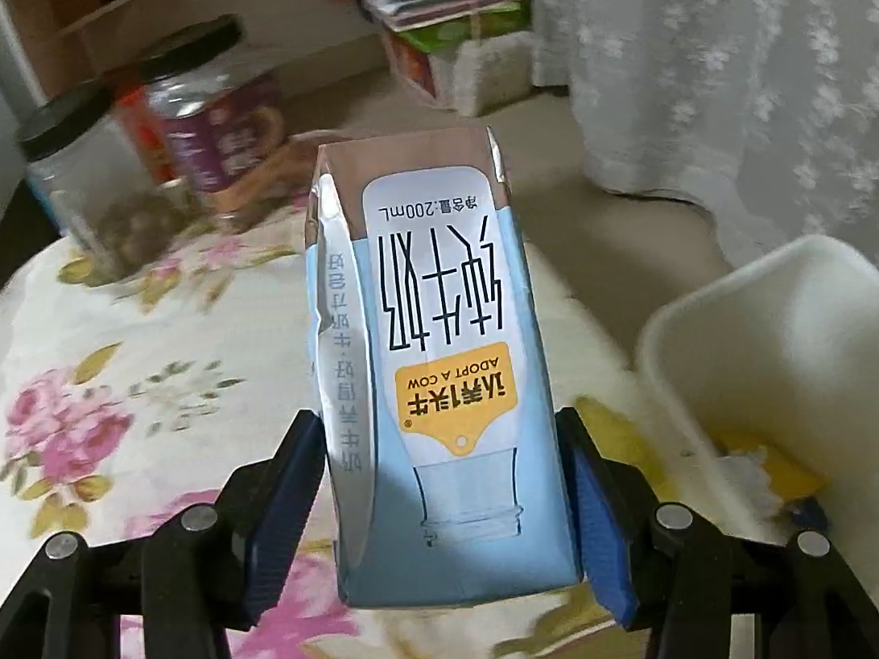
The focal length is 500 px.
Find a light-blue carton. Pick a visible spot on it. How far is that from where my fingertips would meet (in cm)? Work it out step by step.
Where the fingertips would meet: pixel (437, 428), depth ≈ 13.1 cm
Light-blue carton: pixel (445, 469), depth ≈ 10.1 cm
Forward = object depth − fingertip depth = 10.1 − 13.1 = -3.0 cm
Right of the fingertips ≈ 0.2 cm
Down from the fingertips ≈ 0.1 cm
Straight-line distance = √(forward² + right² + down²) = √((-3.0)² + 0.2² + 0.1²) = 3.0 cm
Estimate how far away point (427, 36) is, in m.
0.885
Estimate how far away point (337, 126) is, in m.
1.068
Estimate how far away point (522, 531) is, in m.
0.094
